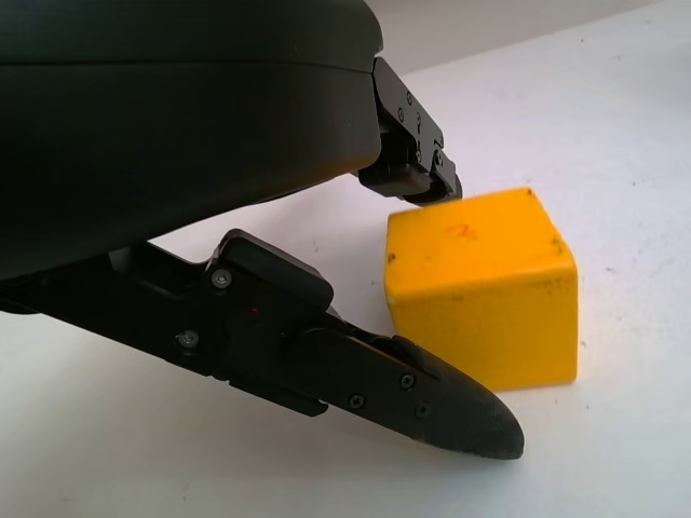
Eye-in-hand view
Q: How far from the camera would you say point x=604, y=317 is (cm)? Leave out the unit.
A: 13.5
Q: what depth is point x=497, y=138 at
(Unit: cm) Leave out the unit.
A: 24.2
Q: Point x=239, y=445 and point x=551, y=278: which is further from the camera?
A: point x=239, y=445
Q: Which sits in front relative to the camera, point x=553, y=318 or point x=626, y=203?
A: point x=553, y=318
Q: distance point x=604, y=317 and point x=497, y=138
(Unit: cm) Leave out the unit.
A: 13.8
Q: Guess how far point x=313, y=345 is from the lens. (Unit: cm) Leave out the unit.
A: 8.2
